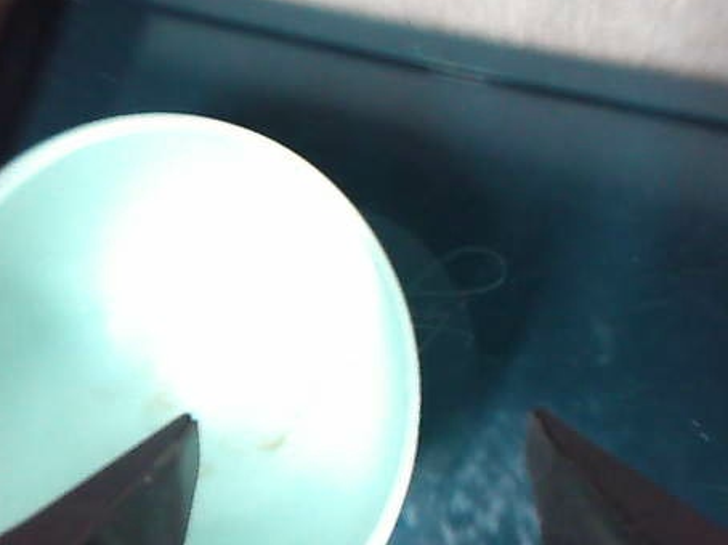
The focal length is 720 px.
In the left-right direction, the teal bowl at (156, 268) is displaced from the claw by 0.060m to the left.
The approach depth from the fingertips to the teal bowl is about 0.092m.
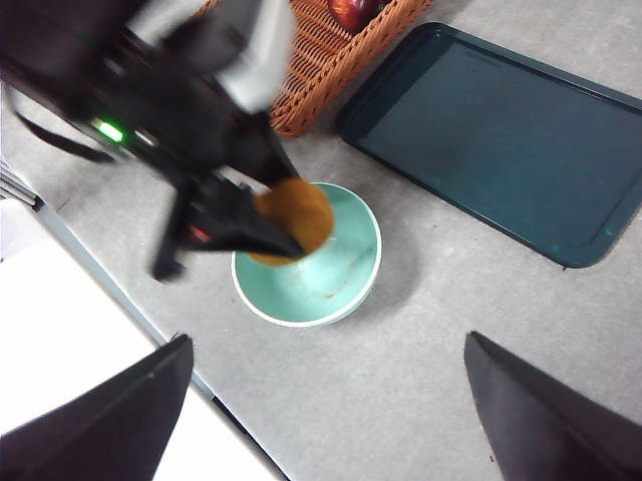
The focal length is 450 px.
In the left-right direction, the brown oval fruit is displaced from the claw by 0.020m to the left.
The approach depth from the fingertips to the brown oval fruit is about 0.167m.
